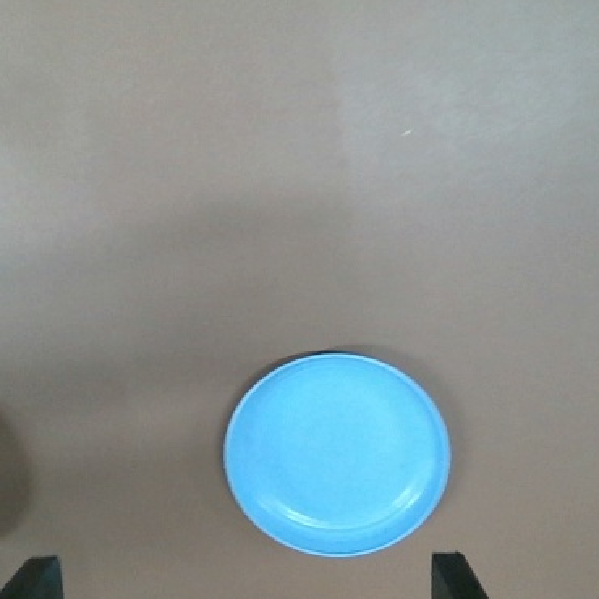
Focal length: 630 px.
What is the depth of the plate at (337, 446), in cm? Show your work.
Physical size ≈ 20.1 cm
Edges: (225, 454), (449, 454)
Size in pixels = 449 − 225 = 224 px
Distance from the camera = focal length × physical size ÷ size in pixels = 630 × 20.1 ÷ 224 = 56.5 cm
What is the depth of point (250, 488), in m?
0.585
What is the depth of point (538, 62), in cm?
48.4
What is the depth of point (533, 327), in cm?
54.0
